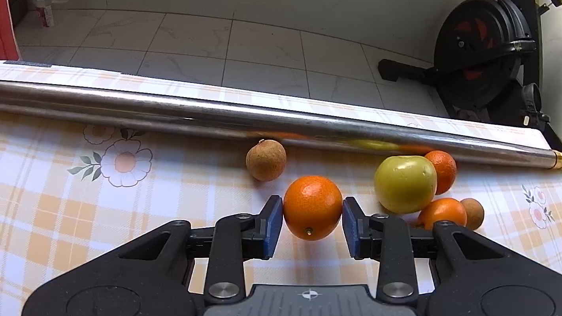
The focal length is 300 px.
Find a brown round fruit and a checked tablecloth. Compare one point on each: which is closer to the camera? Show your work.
Brown round fruit: pixel (266, 160), depth ≈ 19.0 cm
Checked tablecloth: pixel (78, 221), depth ≈ 13.8 cm
Comparison: 13.8 < 19.0
Answer: checked tablecloth
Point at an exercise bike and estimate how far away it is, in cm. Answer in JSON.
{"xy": [486, 63], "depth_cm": 92.0}
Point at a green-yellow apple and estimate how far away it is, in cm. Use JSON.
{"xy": [405, 184], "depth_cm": 19.6}
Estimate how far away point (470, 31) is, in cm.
99.2
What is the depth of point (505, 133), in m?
0.358
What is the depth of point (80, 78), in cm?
21.1
